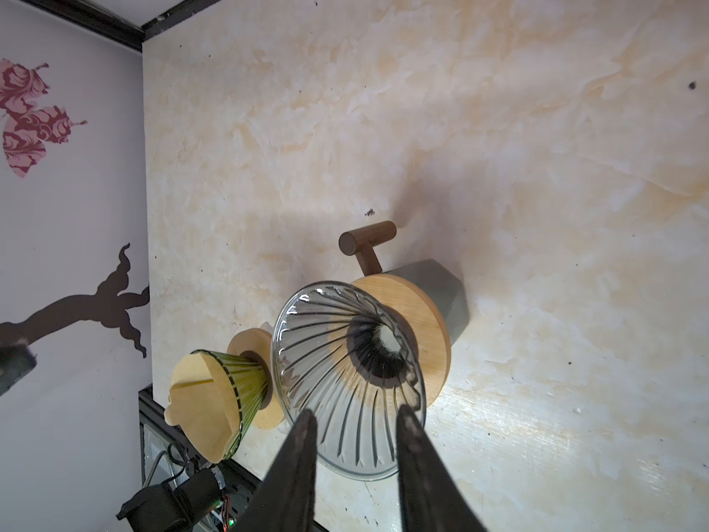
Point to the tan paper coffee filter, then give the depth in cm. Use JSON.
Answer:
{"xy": [200, 401], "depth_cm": 30.5}

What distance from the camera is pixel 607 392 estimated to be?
24.4cm

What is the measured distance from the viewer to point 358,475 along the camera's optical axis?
0.585ft

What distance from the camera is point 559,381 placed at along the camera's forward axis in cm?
26.1

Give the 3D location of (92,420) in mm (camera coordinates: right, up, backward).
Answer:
(-565, -312, -656)

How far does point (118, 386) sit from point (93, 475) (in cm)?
18.1

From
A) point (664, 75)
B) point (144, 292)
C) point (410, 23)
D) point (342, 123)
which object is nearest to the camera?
point (664, 75)

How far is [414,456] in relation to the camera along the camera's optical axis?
7.3cm

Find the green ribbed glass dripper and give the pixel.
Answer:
(247,383)

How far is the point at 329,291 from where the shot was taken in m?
0.184

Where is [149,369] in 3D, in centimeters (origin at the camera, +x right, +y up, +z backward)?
(-50.2, -23.5, -74.0)

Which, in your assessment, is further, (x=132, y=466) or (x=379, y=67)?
(x=132, y=466)

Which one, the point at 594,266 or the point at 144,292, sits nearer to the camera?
the point at 594,266

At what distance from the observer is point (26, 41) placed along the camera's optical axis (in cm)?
48.6

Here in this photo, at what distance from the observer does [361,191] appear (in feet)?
1.129

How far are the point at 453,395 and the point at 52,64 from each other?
0.818 meters

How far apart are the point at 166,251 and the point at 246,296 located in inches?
9.66

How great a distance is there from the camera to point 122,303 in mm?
667

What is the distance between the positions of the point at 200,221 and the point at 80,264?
0.977 ft
